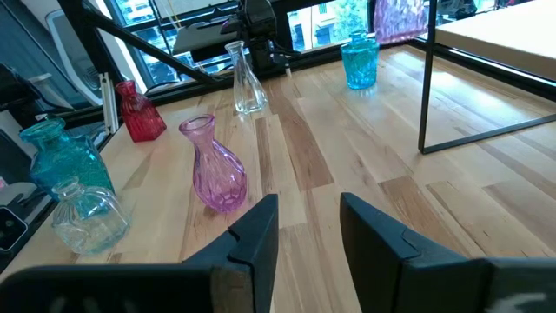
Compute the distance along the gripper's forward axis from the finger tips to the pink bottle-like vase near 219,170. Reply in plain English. Something like 18 centimeters.
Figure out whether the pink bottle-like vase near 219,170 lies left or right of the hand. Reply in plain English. The answer is left.
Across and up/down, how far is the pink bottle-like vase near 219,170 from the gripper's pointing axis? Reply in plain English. Move 8 centimeters left and 7 centimeters down.
